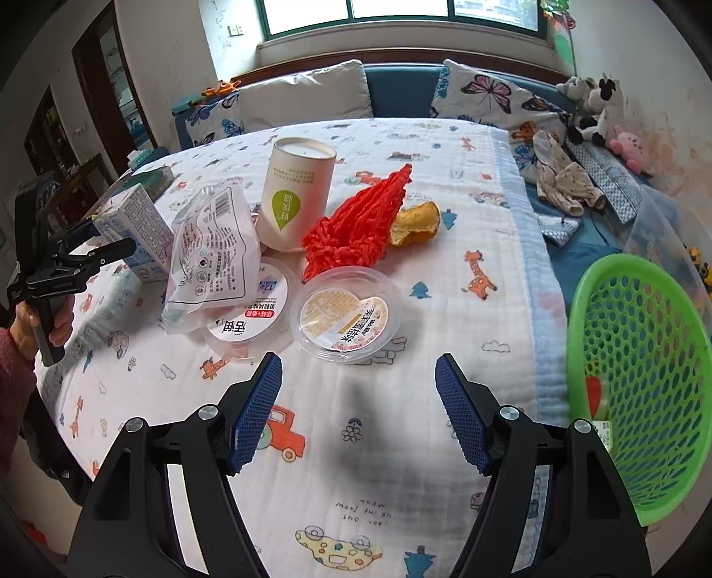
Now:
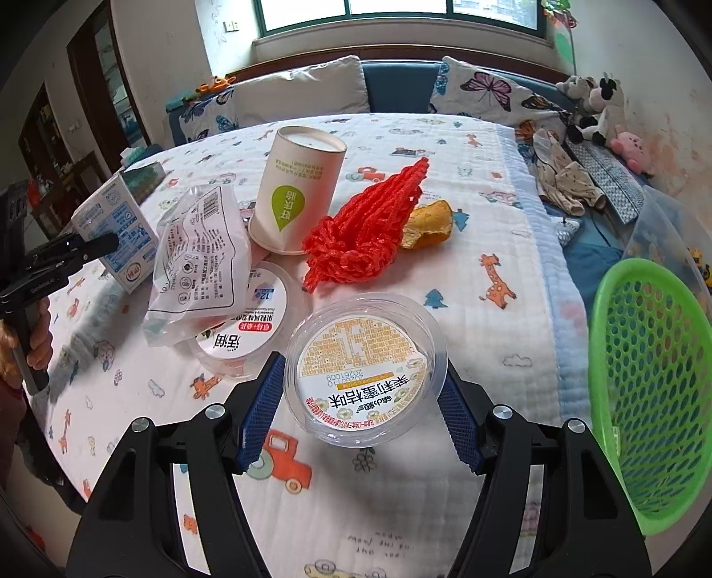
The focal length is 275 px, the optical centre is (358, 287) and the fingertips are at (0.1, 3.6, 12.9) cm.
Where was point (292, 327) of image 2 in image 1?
[291, 315]
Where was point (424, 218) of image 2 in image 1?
[413, 218]
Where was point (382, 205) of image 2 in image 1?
[371, 206]
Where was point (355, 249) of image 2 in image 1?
[347, 245]
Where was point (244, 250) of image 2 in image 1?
[253, 246]
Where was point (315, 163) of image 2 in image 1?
[308, 169]
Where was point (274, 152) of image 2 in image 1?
[272, 160]
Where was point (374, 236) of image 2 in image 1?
[365, 234]
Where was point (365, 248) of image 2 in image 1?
[356, 244]
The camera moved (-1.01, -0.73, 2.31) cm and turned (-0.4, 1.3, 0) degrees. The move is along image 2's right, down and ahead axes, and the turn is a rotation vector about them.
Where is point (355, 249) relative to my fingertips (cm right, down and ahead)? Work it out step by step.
Same point in image 1: (347, 245)
Lens distortion: small
With the camera's turn undone = (347, 245) rotated by (0.4, -1.3, 0) degrees = (341, 243)
Disparity in x = 341 − 355 = -14 px
Pixels from centre = 341 − 358 = -17 px
Depth = (focal length × move right − pixels from centre × move ahead) / disparity = (275 × (-1.01) − (-17) × 2.31) / (-14) = (-277.75 − (-39.27)) / (-14) = -238.48 / (-14) = 17.0 cm
Right of the camera = (x − centre x) × depth / focal length = (355 − 358) × 17.0 / 275 = -0.2 cm
Down from the camera = (y − centre y) × depth / focal length = (249 − 287) × 17.0 / 275 = -2.3 cm
From the fingertips = (right, down, depth) − fingertips = (-0.2, -2.3, 17.0) − (0.1, 3.6, 12.9) = (-0.3, -5.9, 4.1) cm
Would the fingertips close on that exact spot? no
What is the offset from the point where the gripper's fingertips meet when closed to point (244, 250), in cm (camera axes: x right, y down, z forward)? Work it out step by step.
Same point in image 1: (253, 246)
Lens distortion: small
With the camera's turn undone = (253, 246) rotated by (0.4, -1.3, 0) degrees = (246, 244)
Disparity in y = 244 − 250 = -6 px, too small to triangulate
Depth ≈ 16.5 cm
Right of the camera ≈ -7.4 cm
Down from the camera ≈ -2.4 cm
From the fingertips = (right, down, depth) − fingertips = (-7.4, -2.4, 16.5) − (0.1, 3.6, 12.9) = (-7.5, -6.0, 3.6) cm
Would the fingertips close on that exact spot? no
